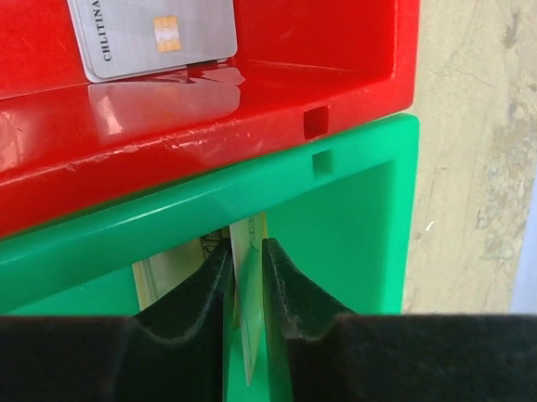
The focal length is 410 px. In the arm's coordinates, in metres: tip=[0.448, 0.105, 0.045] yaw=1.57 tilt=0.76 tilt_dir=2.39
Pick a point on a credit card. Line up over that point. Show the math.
Credit card: pixel (152, 19)
Going straight down, the gripper lands at: (207, 214)
Offset right in the image ≈ -0.019 m
Offset up in the image ≈ 0.077 m
Image right, in the arm's axes = (cos(yaw), sin(yaw)) = (cos(1.57), sin(1.57)) = (0.001, 1.000)
Image up, in the arm's axes = (-sin(yaw), cos(yaw)) = (-1.000, 0.001)
Move = offset right × image right + offset up × image up = -0.019 × (0.001, 1.000) + 0.077 × (-1.000, 0.001) = (-0.077, -0.019) m
New position = tip + move = (0.448, 0.105) + (-0.077, -0.019) = (0.371, 0.086) m
Distance to move = √((-0.077)² + (-0.019)²) = 0.079 m
Lined up already (within 0.02 m)? 0.079 ≥ 0.02, so no
